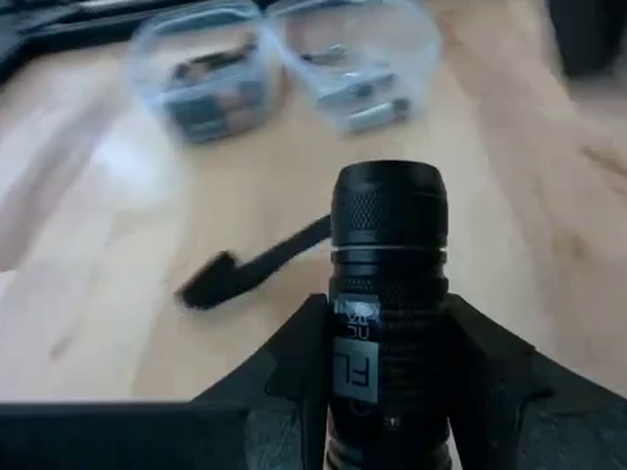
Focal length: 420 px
- Need depth of the spot at pixel (126,368) from the camera.
- 0.189 m.
- At what distance from the camera does the spot at pixel (575,144) appear?
- 0.235 m.
- Is the separation between the spot at pixel (178,321) and the camera under 0.43 m? Reply YES or NO.
- YES.
